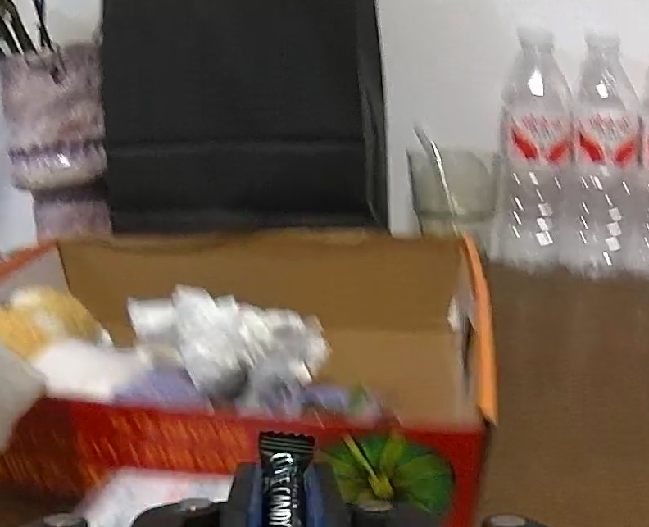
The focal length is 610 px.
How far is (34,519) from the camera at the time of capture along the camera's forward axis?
250 millimetres

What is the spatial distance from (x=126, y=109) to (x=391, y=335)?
32.1cm

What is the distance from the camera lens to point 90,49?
1.852 feet

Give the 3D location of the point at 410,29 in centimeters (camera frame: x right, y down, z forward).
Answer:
(8.4, -22.7, 55.6)

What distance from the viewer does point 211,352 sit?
11.17 inches

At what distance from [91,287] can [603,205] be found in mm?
451

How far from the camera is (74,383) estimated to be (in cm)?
27.2

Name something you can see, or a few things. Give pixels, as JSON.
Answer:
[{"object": "small black candy", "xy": [283, 493]}]

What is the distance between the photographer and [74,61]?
0.553m

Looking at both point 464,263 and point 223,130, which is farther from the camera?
point 223,130

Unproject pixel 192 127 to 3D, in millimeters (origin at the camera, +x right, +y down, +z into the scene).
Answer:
(-115, -123, 528)

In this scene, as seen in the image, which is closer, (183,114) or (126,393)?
(126,393)

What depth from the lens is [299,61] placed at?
1.581ft

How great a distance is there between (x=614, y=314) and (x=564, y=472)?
223mm

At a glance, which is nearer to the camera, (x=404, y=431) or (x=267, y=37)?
(x=404, y=431)

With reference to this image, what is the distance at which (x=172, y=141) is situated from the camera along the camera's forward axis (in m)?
0.537

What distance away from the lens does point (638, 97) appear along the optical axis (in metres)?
0.496

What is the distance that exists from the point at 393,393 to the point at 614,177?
30.0 cm
